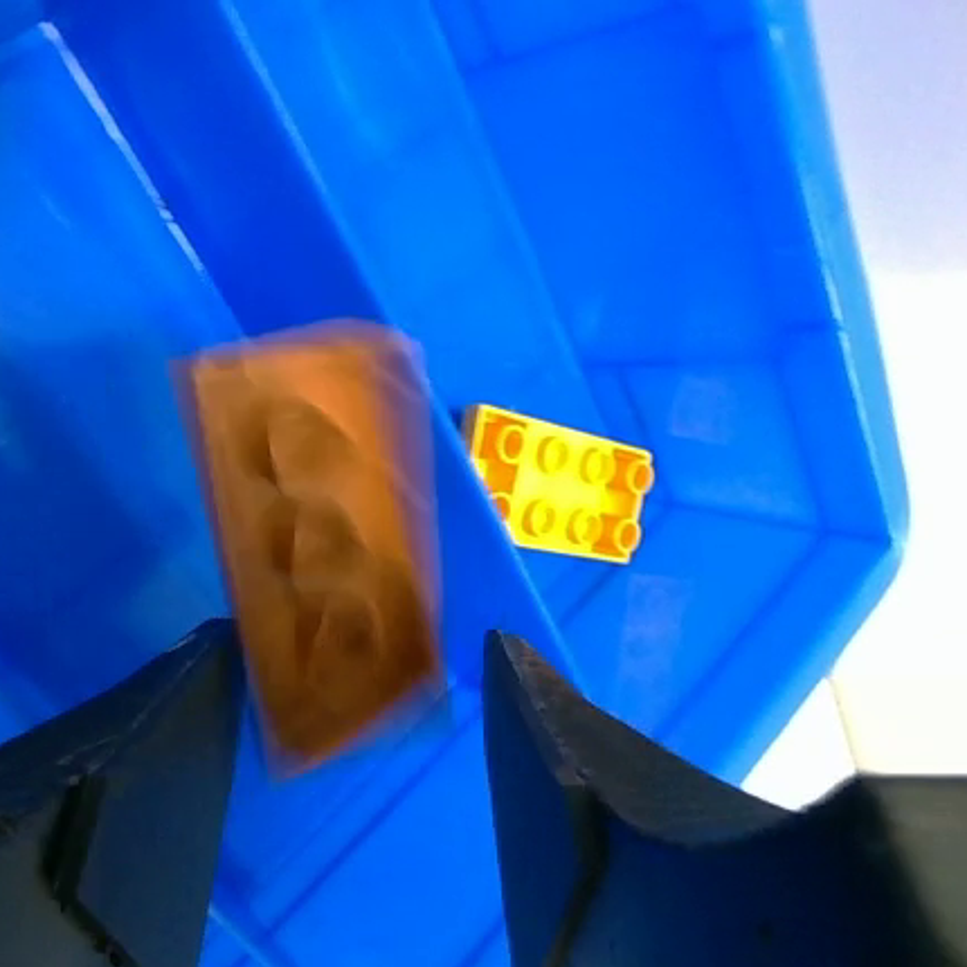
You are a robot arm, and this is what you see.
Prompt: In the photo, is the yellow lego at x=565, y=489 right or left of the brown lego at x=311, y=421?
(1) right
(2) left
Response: 1

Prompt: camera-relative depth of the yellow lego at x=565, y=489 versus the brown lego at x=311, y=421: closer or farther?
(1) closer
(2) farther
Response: 2

